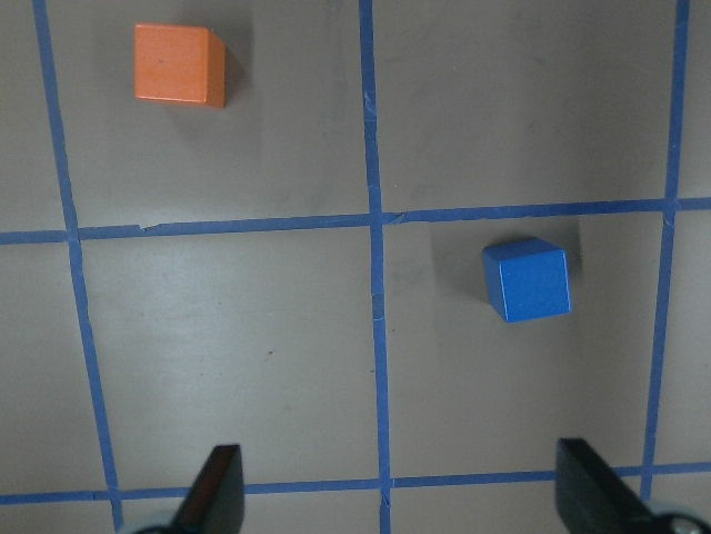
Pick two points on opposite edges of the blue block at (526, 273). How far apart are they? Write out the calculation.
Physical span ≈ 6.3 cm
Endpoints: (521, 241), (534, 318)
Span in the image = √((534 − 521)² + (318 − 241)²) = 78 px
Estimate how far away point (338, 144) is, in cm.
40.2
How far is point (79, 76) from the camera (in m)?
0.39
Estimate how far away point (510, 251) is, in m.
0.39
